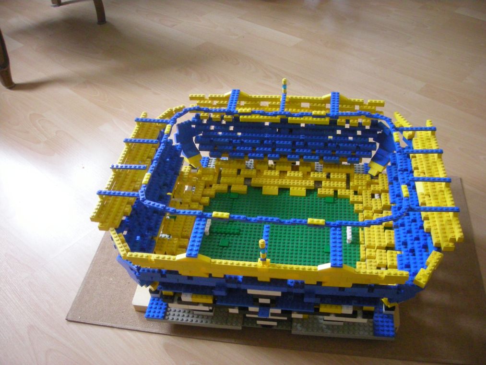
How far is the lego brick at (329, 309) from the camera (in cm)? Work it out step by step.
Endpoints: (319, 308), (342, 309)
True size ≈ 3.3 cm
Size in pixels = √((342 - 319)² + (309 - 308)²) = 23 px
Focal length ≈ 490 px
Distance = focal length · true size / size in pixels = 490 · 3.3 / 23 = 70.3 cm
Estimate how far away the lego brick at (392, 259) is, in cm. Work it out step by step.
Endpoints: (392, 250), (391, 269)
True size ≈ 3.1 cm
Size in pixels = √((392 - 391)² + (269 - 250)²) = 19 px
Distance = focal length · true size / size in pixels = 490 · 3.1 / 19 = 79.9 cm
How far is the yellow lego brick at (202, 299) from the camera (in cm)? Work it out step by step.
Endpoints: (191, 297), (213, 299)
True size ≈ 3.3 cm
Size in pixels = √((213 - 191)² + (299 - 297)²) = 22 px
Distance = focal length · true size / size in pixels = 490 · 3.3 / 22 = 73.5 cm
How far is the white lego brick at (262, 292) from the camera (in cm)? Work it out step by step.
Endpoints: (247, 291), (281, 294)
True size ≈ 4.9 cm
Size in pixels = √((281 - 247)² + (294 - 291)²) = 34 px
Distance = focal length · true size / size in pixels = 490 · 4.9 / 34 = 70.6 cm
